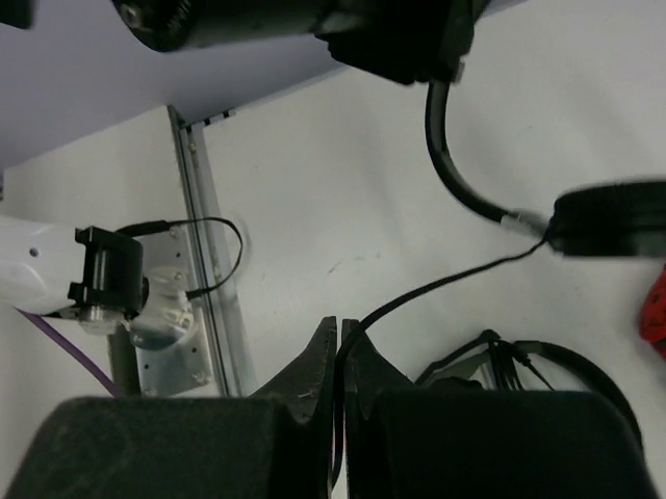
Q: I'd like the distance from the camera to the surface at (406, 93). In cm, please.
A: 51.6
Q: The surface at (381, 113): less than 40 centimetres from camera?
A: No
Q: Estimate how far the surface at (515, 96) lies from the surface at (210, 160) in the physical scene. In cm, please.
A: 39.2
Q: The surface at (234, 28) vs the surface at (210, 160): is the first one nearer the camera?
A: Yes
